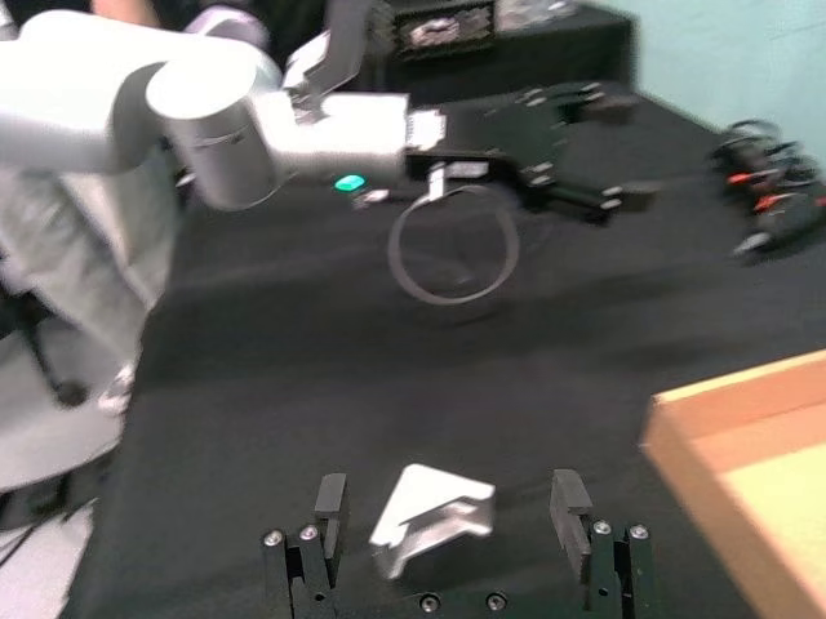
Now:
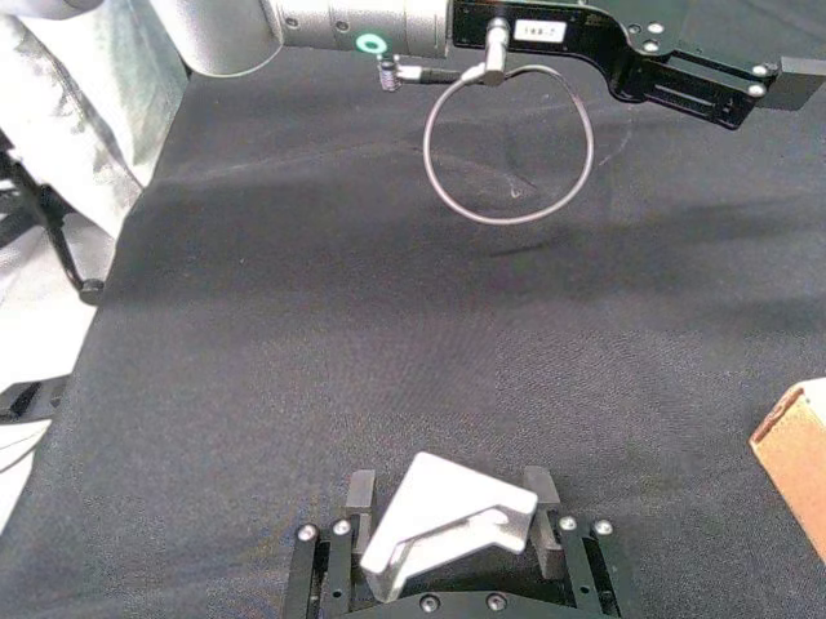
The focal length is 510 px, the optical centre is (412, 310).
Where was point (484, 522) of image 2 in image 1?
[457, 514]
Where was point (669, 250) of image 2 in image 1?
[582, 313]
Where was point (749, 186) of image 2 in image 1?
[638, 261]
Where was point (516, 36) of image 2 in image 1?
[451, 173]
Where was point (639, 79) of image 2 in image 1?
[536, 199]
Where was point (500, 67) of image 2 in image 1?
[441, 194]
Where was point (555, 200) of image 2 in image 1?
[495, 281]
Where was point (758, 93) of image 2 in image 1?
[608, 207]
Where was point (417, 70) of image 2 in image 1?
[381, 193]
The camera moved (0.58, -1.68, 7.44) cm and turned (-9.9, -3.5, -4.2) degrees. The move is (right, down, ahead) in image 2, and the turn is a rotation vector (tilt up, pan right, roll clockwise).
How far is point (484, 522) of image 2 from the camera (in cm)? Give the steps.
Match in image 1: (457, 514)
Lens distortion: small
Without the rotation = (457, 514) rotated by (9.9, 3.5, 4.2) degrees = (474, 422)
Parallax in y = 422 − 522 = -100 px
Pixels from centre = 422 − 310 = 112 px
Depth = (focal length × move down − pixels from centre × move ahead) / parallax = (510 × (-1.68) − 112 × 7.44) / (-100) = (-856.8 − 833.28) / (-100) = -1690.08 / (-100) = 16.9 cm
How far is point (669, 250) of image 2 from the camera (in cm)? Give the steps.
Match in image 1: (582, 313)
Lens distortion: small
Without the rotation = (582, 313) rotated by (9.9, 3.5, 4.2) degrees = (622, 237)
Parallax in x = 622 − 669 = -47 px
Pixels from centre = 622 − 412 = 210 px
Depth = (focal length × move right − pixels from centre × move ahead) / parallax = (510 × 0.58 − 210 × 7.44) / (-47) = (295.8 − 1562.4) / (-47) = -1266.6 / (-47) = 26.9 cm
